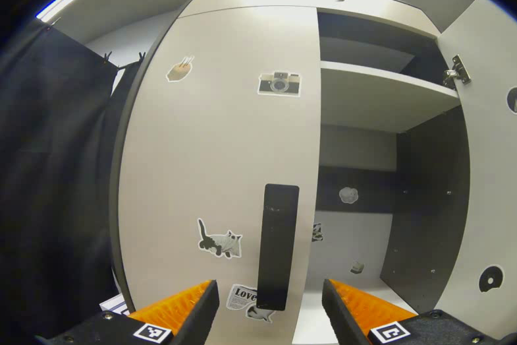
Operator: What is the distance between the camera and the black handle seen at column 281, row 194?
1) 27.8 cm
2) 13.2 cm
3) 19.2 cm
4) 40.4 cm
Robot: 3)
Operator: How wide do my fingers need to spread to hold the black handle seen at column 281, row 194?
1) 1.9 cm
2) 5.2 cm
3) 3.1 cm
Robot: 3)
